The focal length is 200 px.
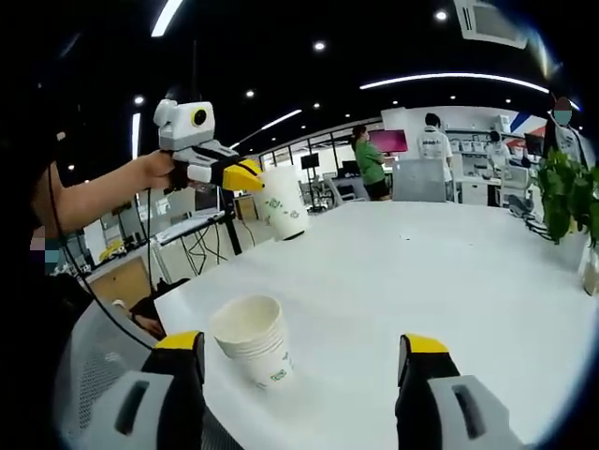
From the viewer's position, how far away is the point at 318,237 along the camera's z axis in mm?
700

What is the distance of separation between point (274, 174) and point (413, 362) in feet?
0.733

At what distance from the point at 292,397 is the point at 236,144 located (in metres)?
6.287

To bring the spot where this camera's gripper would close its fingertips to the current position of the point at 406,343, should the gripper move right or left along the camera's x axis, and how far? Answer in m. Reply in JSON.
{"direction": "right", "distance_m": 0.046}

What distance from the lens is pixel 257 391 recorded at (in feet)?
0.626

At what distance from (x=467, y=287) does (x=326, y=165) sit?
5878 millimetres

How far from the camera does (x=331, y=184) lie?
242.7cm

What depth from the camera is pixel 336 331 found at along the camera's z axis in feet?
0.903

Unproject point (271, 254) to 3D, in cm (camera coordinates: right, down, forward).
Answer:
(-9.4, 3.9, 63.2)

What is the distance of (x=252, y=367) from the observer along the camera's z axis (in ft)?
0.535

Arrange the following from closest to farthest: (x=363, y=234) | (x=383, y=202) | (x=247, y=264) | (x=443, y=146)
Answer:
(x=247, y=264)
(x=363, y=234)
(x=383, y=202)
(x=443, y=146)

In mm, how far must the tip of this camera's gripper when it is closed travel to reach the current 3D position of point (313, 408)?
133

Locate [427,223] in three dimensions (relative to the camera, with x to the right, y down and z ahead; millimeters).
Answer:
(471, -70, 626)

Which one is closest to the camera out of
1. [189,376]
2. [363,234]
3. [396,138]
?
[189,376]

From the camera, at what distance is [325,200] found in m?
5.300

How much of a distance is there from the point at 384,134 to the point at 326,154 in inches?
124.21

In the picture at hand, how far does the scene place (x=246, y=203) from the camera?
5139 mm

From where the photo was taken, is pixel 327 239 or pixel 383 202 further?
pixel 383 202

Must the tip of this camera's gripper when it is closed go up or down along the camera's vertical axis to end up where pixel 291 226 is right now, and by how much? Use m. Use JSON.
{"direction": "up", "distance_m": 0.075}

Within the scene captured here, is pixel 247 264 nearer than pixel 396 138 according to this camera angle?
Yes

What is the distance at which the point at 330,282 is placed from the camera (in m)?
0.409

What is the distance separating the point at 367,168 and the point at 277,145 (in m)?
4.391

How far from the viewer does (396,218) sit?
743 mm

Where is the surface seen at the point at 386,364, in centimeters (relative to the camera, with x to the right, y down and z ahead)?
(10.7, 15.3, 19.6)

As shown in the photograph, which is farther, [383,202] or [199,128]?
[383,202]

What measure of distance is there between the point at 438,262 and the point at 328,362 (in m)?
0.339

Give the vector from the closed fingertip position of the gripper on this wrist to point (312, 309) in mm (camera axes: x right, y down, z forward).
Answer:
(9, 65, 210)
